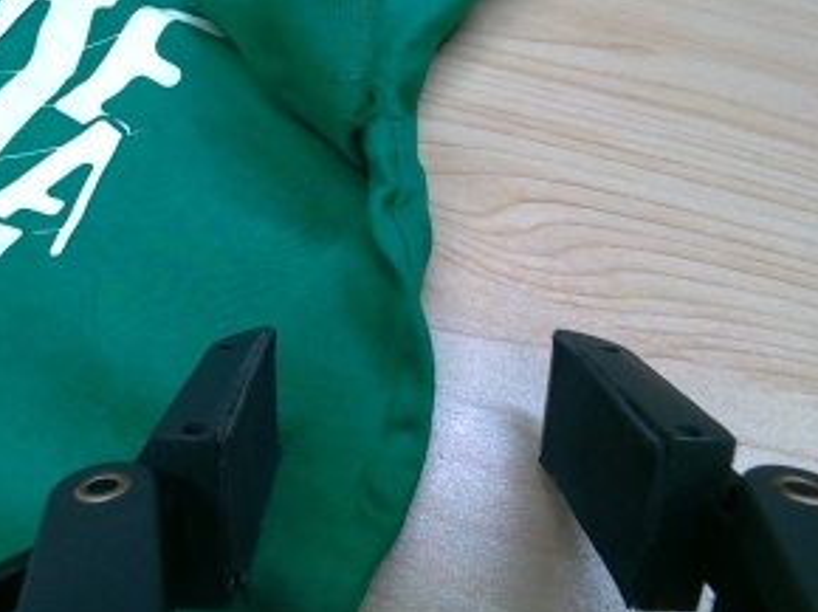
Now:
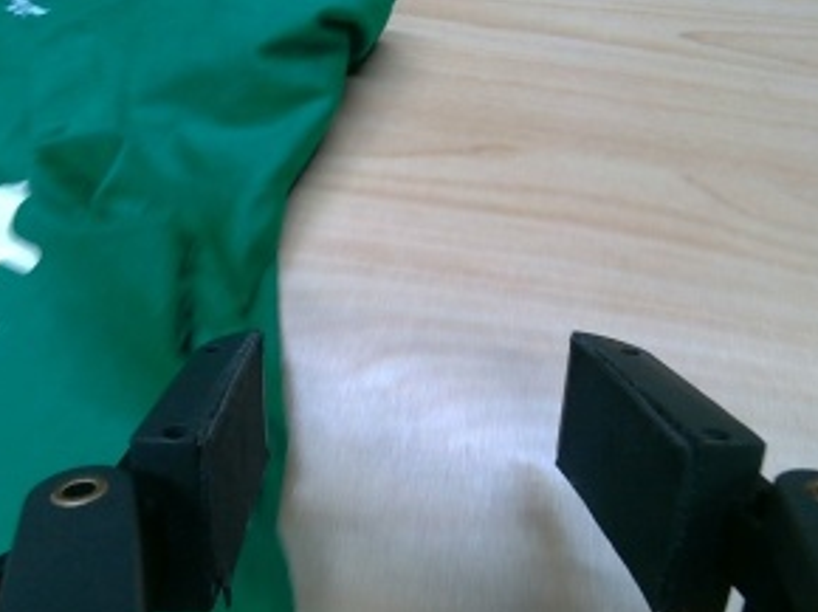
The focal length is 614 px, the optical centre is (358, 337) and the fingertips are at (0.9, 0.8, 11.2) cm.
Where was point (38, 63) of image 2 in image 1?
out of view
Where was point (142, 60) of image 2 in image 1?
out of view
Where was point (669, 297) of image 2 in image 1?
[801, 192]
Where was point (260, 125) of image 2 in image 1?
out of view
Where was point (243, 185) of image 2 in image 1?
[399, 28]
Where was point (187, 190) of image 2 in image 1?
[336, 29]
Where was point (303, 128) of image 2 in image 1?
out of view
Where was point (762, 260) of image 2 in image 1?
out of view
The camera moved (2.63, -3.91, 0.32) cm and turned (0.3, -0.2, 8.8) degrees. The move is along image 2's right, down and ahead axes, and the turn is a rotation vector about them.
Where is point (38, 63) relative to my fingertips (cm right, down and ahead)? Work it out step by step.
Match in image 1: out of view, so can't triangulate
Depth by eye ≈ 18.6 cm
Right of the camera = (x - centre x) × depth / focal length = (38 - 358) × 18.6 / 614 = -9.7 cm
Down from the camera = (y - centre y) × depth / focal length = (63 - 337) × 18.6 / 614 = -8.3 cm
Offset = (right, down, depth) - fingertips = (-9.7, -8.3, 18.6) - (0.9, 0.8, 11.2) = (-10.6, -9.1, 7.4) cm
Would the fingertips close on that exact spot? no
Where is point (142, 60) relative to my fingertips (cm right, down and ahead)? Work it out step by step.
Match in image 1: out of view, so can't triangulate
Depth by eye ≈ 16.5 cm
Right of the camera = (x - centre x) × depth / focal length = (142 - 358) × 16.5 / 614 = -5.8 cm
Down from the camera = (y - centre y) × depth / focal length = (60 - 337) × 16.5 / 614 = -7.4 cm
Offset = (right, down, depth) - fingertips = (-5.8, -7.4, 16.5) - (0.9, 0.8, 11.2) = (-6.7, -8.2, 5.3) cm
Would the fingertips close on that exact spot? no
